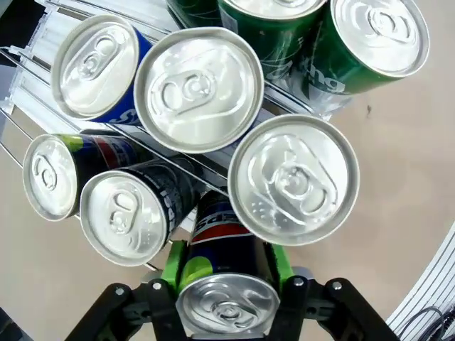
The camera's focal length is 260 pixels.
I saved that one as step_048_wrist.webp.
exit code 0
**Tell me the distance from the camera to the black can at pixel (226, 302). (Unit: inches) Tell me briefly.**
Maybe 4.1 inches.

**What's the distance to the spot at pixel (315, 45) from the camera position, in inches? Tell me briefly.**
Maybe 4.5 inches.

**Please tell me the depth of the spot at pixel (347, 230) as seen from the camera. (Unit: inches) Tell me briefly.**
9.4 inches from the camera.

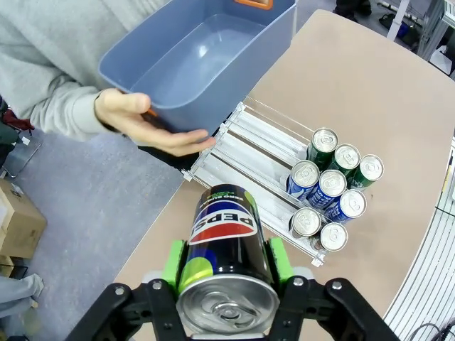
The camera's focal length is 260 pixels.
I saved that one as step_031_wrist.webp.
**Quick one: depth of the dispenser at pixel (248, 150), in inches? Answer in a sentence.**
It's roughly 24.5 inches from the lens.

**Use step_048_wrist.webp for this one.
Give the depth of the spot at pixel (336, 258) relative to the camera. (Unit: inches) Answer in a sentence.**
That's 9.6 inches.

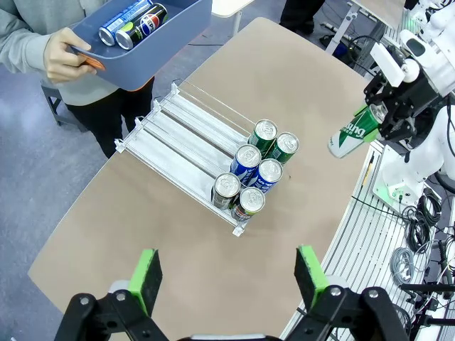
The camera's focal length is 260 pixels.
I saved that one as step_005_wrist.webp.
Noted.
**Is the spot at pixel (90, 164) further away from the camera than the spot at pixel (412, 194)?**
yep

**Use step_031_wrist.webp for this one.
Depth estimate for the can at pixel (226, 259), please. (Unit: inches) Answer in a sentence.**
The camera is 4.4 inches from the can at pixel (226, 259).

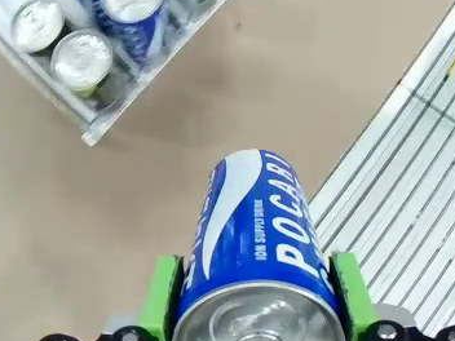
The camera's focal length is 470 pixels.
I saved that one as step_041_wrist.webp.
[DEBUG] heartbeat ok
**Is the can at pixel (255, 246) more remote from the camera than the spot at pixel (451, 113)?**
nope

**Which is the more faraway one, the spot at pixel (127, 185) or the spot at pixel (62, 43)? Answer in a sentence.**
The spot at pixel (127, 185) sits farther back.

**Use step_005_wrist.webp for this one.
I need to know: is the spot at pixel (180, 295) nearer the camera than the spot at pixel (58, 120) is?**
yep

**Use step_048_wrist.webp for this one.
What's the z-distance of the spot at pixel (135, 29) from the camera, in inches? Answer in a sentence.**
That's 3.8 inches.

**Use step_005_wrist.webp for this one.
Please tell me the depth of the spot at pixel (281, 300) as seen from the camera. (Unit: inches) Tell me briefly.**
Maybe 21.7 inches.

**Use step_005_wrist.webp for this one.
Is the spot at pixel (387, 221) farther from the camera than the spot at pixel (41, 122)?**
nope

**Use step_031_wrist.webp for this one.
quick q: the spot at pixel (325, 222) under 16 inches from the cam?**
nope

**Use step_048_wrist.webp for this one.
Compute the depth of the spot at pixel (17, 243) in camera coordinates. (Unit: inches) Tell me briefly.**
Around 11.3 inches.

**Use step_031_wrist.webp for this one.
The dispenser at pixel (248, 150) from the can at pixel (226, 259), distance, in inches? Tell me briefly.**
Roughly 20.5 inches in a straight line.

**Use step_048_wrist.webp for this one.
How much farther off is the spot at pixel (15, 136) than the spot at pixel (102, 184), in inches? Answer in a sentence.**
My estimate is 5.6 inches.

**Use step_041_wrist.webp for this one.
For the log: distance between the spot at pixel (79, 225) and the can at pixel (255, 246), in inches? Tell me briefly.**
Roughly 15.7 inches.

